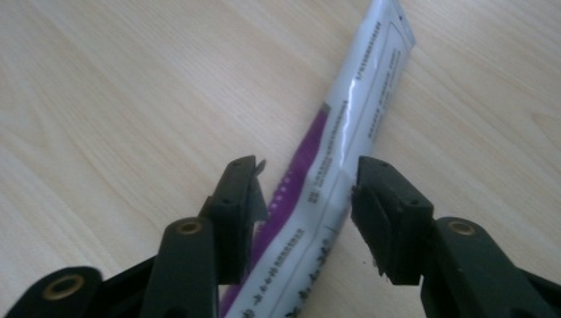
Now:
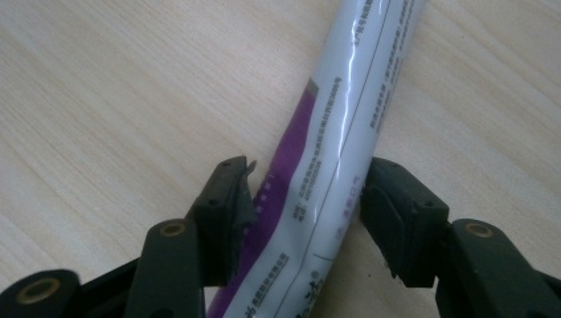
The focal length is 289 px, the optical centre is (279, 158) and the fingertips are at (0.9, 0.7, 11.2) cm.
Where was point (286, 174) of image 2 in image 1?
[303, 170]
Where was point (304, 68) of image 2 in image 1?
[316, 97]
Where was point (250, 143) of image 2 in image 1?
[272, 151]
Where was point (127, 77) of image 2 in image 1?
[175, 94]
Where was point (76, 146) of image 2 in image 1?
[127, 144]
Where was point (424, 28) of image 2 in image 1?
[406, 76]
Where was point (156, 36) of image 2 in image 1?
[201, 65]
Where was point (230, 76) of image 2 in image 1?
[258, 99]
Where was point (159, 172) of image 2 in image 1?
[195, 169]
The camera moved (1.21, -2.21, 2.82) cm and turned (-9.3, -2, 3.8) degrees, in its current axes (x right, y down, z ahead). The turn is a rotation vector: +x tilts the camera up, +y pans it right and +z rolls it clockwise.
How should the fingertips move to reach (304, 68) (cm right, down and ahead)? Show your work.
Match in image 1: (316, 97)
Lens distortion: small
With the camera's turn undone = (316, 97) rotated by (9.3, 2, -3.8) degrees = (322, 43)
Parallax in y = 43 - 68 = -25 px
Pixels from centre = 43 - 158 = -115 px
Depth = (focal length * move down - pixels from centre * move ahead) / parallax = (289 * (-2.21) - (-115) * 2.82) / (-25) = (-638.69 - (-324.3)) / (-25) = -314.39 / (-25) = 12.6 cm
Right of the camera = (x - centre x) * depth / focal length = (304 - 279) * 12.6 / 289 = 1.1 cm
Down from the camera = (y - centre y) * depth / focal length = (68 - 158) * 12.6 / 289 = -3.9 cm
Offset = (right, down, depth) - fingertips = (1.1, -3.9, 12.6) - (0.9, 0.7, 11.2) = (0.2, -4.6, 1.4) cm
Between the fingers? no
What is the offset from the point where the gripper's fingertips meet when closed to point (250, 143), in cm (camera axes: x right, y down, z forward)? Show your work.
Match in image 1: (272, 151)
Lens distortion: small
With the camera's turn undone = (272, 151) rotated by (9.3, 2, -3.8) degrees = (280, 104)
Parallax in y = 104 - 143 = -39 px
Pixels from centre = 104 - 158 = -54 px
Depth = (focal length * move down - pixels from centre * move ahead) / parallax = (289 * (-2.21) - (-54) * 2.82) / (-39) = (-638.69 - (-152.28)) / (-39) = -486.41 / (-39) = 12.5 cm
Right of the camera = (x - centre x) * depth / focal length = (250 - 279) * 12.5 / 289 = -1.3 cm
Down from the camera = (y - centre y) * depth / focal length = (143 - 158) * 12.5 / 289 = -0.6 cm
Offset = (right, down, depth) - fingertips = (-1.3, -0.6, 12.5) - (0.9, 0.7, 11.2) = (-2.2, -1.3, 1.3) cm
Between the fingers? no
